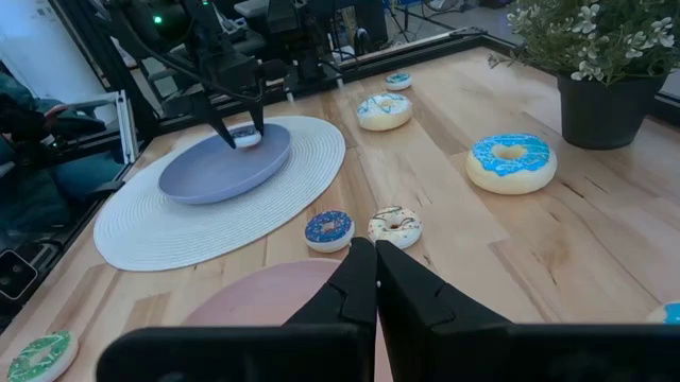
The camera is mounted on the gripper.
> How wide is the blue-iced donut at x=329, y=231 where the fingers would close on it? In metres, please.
0.047 metres
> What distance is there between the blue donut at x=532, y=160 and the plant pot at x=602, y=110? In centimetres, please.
8.7 centimetres
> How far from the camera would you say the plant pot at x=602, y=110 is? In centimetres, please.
32.6 centimetres
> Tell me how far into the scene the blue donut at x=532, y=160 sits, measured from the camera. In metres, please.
0.318 metres
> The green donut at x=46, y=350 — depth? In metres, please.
0.285 metres
